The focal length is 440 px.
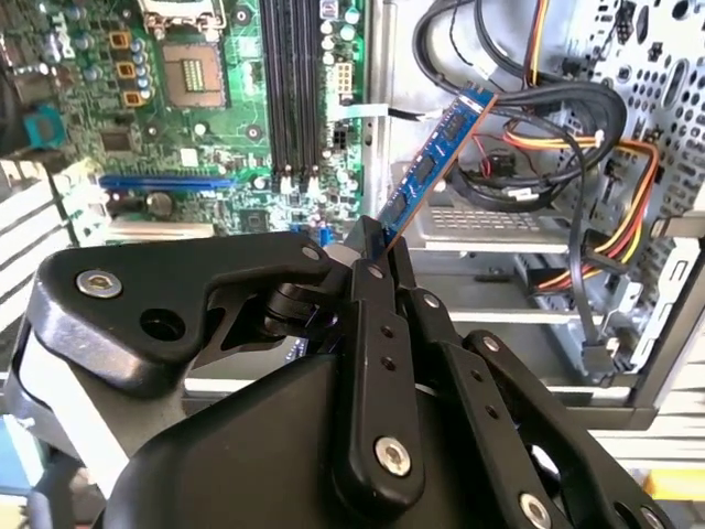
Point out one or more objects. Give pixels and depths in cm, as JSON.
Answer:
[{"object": "ram", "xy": [435, 153], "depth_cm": 14.2}]

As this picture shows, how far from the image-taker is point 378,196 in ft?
1.17

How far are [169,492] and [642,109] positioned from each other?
28.4 cm

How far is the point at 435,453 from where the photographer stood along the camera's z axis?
77 mm

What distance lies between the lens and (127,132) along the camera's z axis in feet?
1.06

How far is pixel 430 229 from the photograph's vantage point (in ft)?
0.78

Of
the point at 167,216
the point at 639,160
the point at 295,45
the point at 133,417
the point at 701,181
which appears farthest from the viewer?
the point at 167,216

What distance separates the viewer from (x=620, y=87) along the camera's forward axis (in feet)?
0.84

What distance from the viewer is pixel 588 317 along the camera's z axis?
22.0cm

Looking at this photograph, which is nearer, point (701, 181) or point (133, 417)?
point (133, 417)

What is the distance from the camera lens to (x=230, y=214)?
1.167ft

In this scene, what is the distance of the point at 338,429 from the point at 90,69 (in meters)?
0.33

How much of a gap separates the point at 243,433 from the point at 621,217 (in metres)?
0.25

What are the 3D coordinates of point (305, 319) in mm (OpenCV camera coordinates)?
(-11, 14, 110)

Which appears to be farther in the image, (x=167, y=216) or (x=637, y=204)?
(x=167, y=216)

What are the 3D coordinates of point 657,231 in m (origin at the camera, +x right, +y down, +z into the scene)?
(0.135, -0.014, 0.190)

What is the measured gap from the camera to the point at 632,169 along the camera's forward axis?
243 millimetres

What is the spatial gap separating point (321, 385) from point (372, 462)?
20 mm
